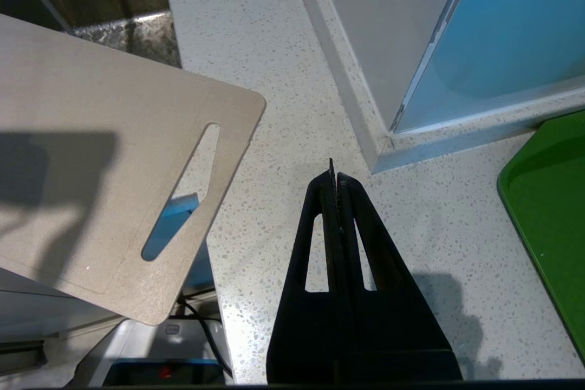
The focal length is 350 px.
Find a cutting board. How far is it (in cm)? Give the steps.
Location: (83, 118)
Opposite edges: (43, 283), (114, 50)
Size in the image = √((114 - 43)² + (283 - 50)²) = 244 px
Physical size ≈ 25.2 cm
Distance = focal length · physical size / size in the image = 350 · 25.2 / 244 = 36.1 cm
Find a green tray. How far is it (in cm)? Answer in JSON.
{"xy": [574, 176], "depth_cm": 37.7}
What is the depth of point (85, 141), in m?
0.352
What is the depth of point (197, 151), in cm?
35.6
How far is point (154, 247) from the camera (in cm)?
32.4
